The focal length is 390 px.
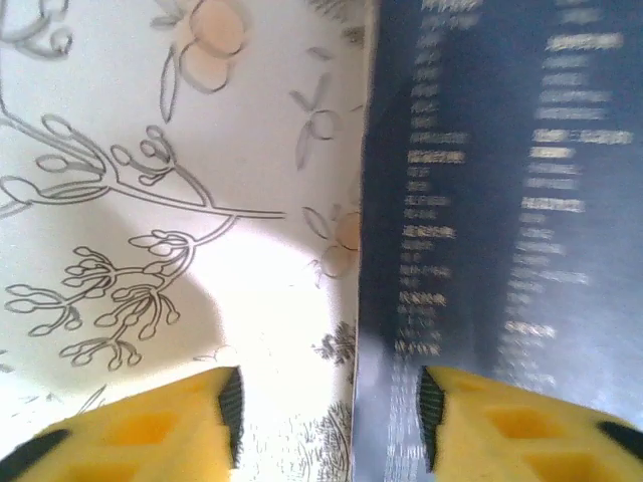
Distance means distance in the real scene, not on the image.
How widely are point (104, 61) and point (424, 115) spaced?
67 millimetres

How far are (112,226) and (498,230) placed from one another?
0.09m

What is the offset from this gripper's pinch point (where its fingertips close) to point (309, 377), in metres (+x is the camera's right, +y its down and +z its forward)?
(-0.006, 0.007, 0.025)

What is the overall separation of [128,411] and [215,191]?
4.6 cm

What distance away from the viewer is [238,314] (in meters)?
0.10

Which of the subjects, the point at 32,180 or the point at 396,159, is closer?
the point at 32,180

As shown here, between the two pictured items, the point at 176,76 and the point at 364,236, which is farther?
the point at 364,236

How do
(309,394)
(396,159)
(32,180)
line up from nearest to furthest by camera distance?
(32,180)
(396,159)
(309,394)

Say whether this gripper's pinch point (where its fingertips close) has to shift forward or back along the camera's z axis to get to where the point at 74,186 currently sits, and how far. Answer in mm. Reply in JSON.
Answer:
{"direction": "back", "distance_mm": 20}

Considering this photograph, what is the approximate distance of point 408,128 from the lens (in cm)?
9.4

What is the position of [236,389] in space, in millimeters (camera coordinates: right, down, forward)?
(-20, 34, 89)

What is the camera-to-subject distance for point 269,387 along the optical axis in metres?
0.11

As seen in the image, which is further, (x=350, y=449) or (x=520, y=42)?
(x=350, y=449)

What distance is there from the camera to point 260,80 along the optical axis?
81mm

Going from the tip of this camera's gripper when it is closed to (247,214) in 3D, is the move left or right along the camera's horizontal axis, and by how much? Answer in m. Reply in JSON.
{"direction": "left", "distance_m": 0.020}

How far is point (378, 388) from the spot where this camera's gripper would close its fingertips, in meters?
0.03

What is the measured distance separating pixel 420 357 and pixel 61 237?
3.60 inches

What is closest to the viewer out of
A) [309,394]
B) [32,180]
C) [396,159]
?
[32,180]

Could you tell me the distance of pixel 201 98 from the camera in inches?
3.05

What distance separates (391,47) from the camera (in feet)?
0.29

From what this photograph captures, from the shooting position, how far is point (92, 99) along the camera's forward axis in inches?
2.75

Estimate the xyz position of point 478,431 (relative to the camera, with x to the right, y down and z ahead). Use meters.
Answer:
(0.024, 0.030, 0.061)

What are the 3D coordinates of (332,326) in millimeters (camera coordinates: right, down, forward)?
(2, 25, 115)

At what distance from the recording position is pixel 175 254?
3.43 inches

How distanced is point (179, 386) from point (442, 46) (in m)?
0.09

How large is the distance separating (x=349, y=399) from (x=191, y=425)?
0.08m

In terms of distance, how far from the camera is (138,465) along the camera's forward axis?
0.186ft
